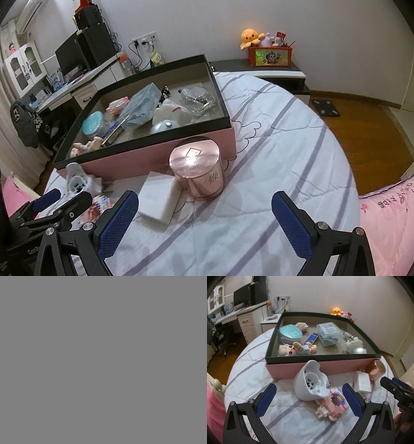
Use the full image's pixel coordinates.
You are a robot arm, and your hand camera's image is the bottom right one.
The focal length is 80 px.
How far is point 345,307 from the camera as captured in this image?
101.2 cm

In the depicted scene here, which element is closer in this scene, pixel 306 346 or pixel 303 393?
pixel 303 393

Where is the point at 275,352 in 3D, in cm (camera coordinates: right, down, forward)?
(-6.6, -1.7, 14.7)

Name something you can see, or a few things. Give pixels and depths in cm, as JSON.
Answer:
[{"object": "teal case", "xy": [290, 334], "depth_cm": 18.3}, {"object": "pink storage box", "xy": [290, 368], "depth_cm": 12.5}, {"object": "doll", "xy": [296, 350], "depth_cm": 14.7}, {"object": "pink brick model", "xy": [333, 405], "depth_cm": 10.4}]

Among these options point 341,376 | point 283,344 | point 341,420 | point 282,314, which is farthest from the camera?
point 282,314

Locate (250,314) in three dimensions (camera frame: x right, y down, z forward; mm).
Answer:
(-724, -580, 667)

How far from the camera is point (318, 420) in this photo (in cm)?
10.2

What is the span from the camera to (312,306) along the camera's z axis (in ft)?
3.522

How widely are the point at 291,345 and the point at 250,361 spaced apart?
11.0cm

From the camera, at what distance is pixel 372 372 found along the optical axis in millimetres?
145

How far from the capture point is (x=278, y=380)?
0.465ft

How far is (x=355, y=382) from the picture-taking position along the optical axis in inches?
5.87

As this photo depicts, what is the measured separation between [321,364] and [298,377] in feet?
0.140

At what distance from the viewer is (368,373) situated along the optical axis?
6.28 inches

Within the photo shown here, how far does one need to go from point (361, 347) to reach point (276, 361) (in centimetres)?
19.6

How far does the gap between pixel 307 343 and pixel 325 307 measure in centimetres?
127.0

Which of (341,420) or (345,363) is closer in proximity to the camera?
(341,420)

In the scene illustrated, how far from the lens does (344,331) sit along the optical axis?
0.306 meters
